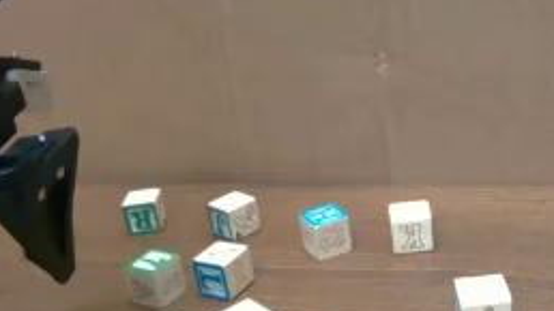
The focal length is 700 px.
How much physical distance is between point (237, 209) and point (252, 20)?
0.582 feet

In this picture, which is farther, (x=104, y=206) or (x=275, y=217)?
(x=104, y=206)

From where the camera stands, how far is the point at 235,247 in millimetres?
498

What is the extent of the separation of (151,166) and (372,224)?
28.0 centimetres

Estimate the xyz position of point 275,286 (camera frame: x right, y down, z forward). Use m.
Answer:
(0.000, 0.095, 0.500)

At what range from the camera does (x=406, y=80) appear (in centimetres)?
60.1

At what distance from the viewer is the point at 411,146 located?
0.621 metres

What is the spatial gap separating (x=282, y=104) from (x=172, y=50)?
0.118 metres

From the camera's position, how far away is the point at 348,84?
623mm

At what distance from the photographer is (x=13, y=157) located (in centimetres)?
33.2

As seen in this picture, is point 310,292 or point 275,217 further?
point 275,217

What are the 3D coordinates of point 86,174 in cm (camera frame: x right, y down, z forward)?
(-20.7, 2.3, 78.6)

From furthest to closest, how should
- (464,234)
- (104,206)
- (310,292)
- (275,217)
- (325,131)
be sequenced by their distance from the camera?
(104,206) > (325,131) > (275,217) > (464,234) > (310,292)

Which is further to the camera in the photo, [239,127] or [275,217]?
[239,127]

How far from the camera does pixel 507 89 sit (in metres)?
0.569

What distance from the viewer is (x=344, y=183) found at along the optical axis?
66.2cm

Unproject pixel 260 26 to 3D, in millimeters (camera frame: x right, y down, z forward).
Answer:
(-12, -114, 635)

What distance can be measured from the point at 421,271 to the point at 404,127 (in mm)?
169

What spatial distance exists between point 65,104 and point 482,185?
0.439 meters

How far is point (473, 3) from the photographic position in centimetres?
55.5

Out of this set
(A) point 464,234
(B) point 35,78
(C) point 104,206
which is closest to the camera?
(B) point 35,78

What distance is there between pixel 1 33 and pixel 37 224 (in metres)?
0.481

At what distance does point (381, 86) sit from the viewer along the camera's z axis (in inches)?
24.08
